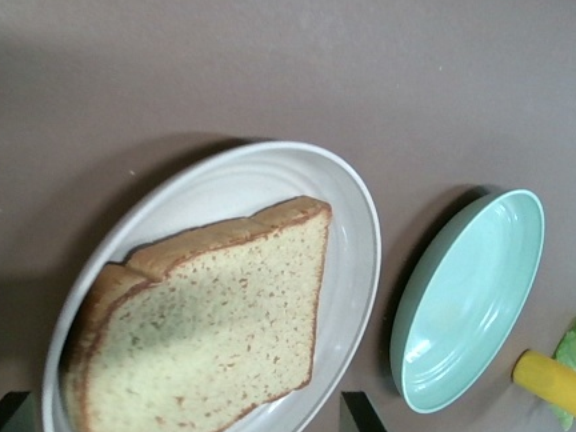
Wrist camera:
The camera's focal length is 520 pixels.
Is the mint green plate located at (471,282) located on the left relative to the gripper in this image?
No.
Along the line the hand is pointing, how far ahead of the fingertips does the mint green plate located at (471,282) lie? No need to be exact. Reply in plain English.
Ignoring sideways offset, the mint green plate located at (471,282) is ahead of the fingertips along the tool axis by 28 cm.
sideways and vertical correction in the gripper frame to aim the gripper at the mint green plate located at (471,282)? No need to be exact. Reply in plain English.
In the gripper's own frame, pointing the fingers straight at the mint green plate located at (471,282) calls for a shift of 23 cm to the right and 3 cm down.
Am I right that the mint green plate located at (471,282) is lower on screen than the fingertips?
No.
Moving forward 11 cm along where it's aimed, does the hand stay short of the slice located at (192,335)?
No.
